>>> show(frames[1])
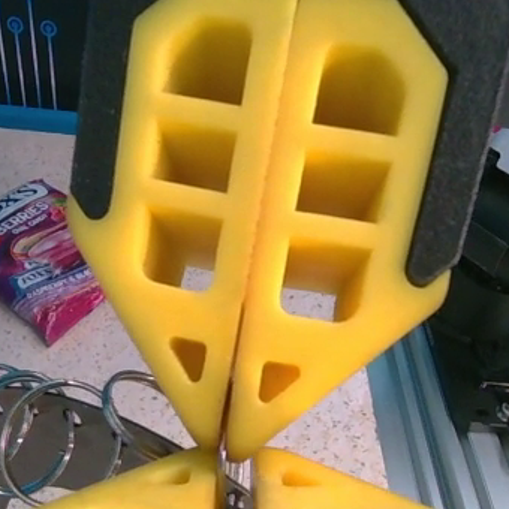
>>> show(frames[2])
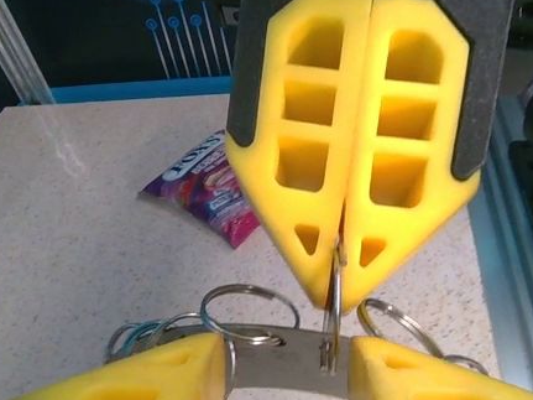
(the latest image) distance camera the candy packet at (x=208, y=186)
52.8cm

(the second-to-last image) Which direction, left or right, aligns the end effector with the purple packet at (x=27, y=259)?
left

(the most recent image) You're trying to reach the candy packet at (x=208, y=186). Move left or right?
left

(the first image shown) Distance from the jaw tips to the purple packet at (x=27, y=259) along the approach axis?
32.7cm

